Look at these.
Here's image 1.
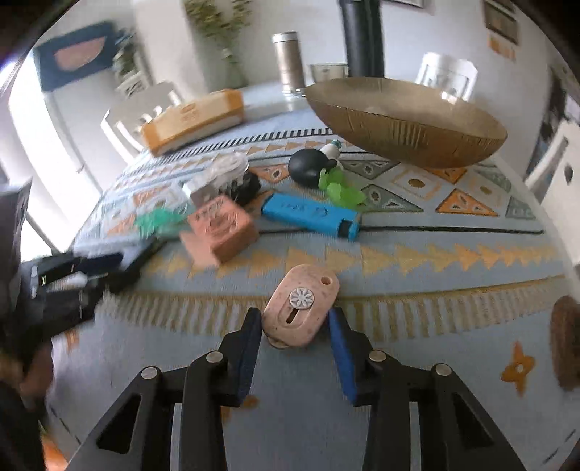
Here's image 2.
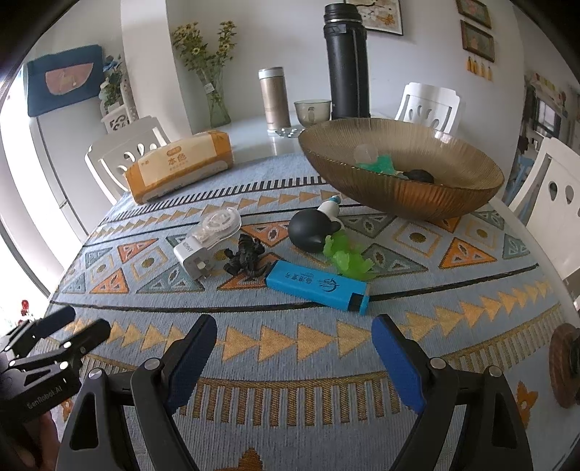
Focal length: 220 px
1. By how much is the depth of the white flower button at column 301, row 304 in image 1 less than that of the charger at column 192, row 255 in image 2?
0.060 m
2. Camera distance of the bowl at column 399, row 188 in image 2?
0.153 m
